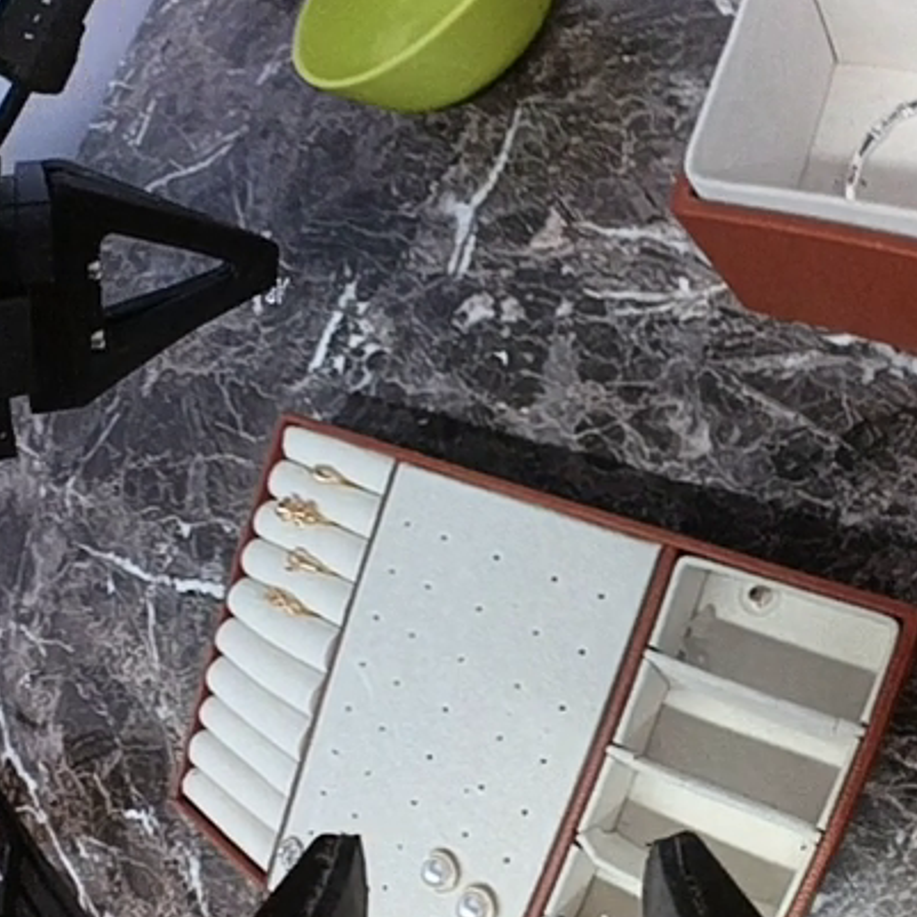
1. Looking at the lime-green bowl near (424, 8), would the cream-lined red-brown tray near (506, 682) have to come closer to the camera or go farther from it to end up there?
A. closer
B. farther
B.
2. As seen from the wrist camera, should the lime-green bowl near (424, 8) be pushed left or right so that it lines up with the gripper?
A. left
B. right
B.
